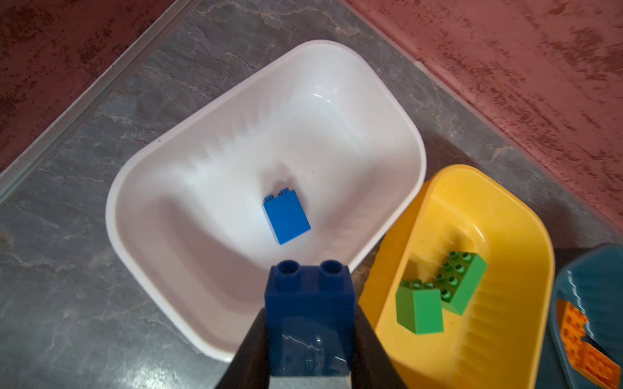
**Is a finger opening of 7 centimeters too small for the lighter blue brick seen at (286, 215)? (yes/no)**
no

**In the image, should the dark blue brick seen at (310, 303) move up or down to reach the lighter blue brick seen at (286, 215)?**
up

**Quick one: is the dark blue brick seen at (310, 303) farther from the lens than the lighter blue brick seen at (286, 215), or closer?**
closer

